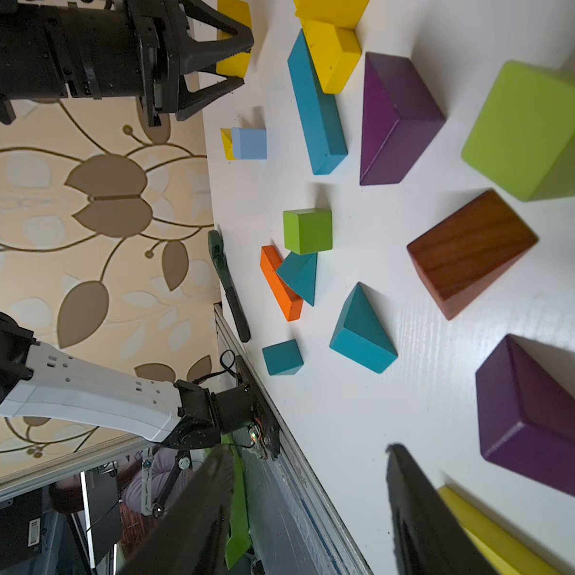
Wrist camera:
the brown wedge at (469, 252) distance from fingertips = 10 cm
